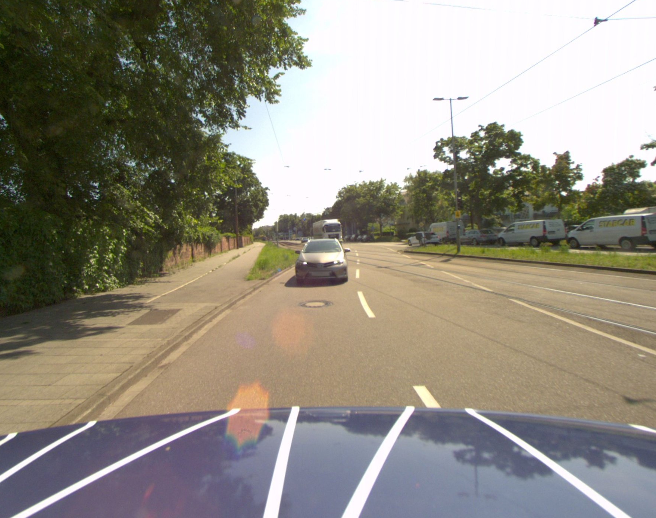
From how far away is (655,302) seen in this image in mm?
7671

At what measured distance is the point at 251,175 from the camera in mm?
57072

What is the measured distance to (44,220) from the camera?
7.27 metres

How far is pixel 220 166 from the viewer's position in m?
8.50

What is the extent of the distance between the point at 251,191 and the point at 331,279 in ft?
152

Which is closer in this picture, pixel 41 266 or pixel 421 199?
pixel 41 266

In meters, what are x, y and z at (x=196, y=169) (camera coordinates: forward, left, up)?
(9.18, 3.79, 2.56)

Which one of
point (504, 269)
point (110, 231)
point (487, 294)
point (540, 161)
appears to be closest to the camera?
point (487, 294)

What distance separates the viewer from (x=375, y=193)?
64866 millimetres

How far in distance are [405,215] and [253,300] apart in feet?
219

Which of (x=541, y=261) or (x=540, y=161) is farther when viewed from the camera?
(x=540, y=161)

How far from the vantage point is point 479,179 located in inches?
1548

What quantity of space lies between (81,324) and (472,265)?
1515cm

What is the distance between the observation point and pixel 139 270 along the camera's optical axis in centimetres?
1230

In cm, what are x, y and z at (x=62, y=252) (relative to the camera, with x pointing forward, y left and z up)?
(771, 655, 16)

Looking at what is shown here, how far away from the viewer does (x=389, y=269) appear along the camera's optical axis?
16.2m

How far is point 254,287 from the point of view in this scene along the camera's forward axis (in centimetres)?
1093

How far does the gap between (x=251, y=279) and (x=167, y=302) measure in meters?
4.21

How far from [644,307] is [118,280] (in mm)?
14017

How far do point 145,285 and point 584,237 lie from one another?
24561 mm

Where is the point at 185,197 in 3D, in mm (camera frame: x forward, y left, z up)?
(8899, 3955, 1685)

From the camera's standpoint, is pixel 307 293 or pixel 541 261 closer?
pixel 307 293

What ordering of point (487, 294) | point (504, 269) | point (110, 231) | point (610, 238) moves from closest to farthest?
point (487, 294) < point (110, 231) < point (504, 269) < point (610, 238)
